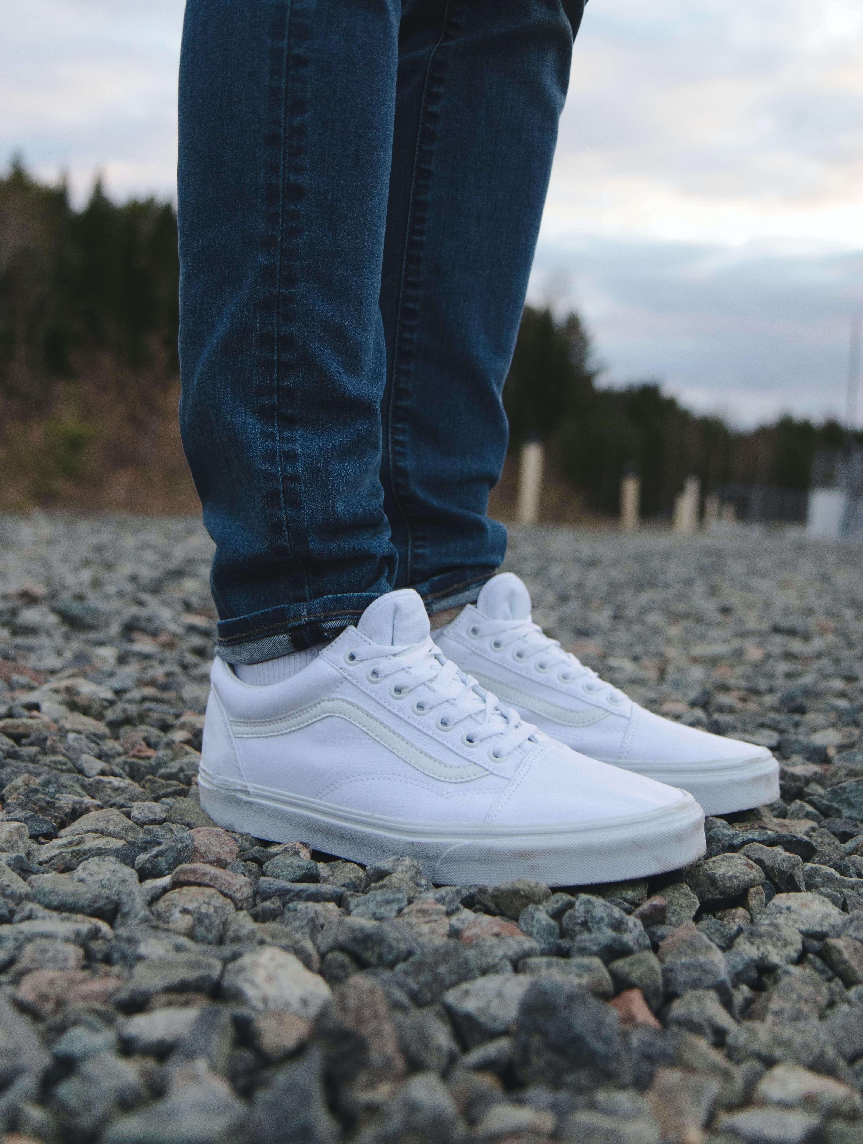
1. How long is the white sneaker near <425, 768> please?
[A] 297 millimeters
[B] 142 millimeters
A
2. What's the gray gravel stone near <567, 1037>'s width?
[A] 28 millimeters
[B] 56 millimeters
B
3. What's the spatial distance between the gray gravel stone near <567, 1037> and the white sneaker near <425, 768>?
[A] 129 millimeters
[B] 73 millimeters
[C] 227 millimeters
C
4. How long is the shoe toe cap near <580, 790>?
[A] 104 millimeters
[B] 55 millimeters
A
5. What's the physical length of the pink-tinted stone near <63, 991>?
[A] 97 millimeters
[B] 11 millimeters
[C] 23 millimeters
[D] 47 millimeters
D
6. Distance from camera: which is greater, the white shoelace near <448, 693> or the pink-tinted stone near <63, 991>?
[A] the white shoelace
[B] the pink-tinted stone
A
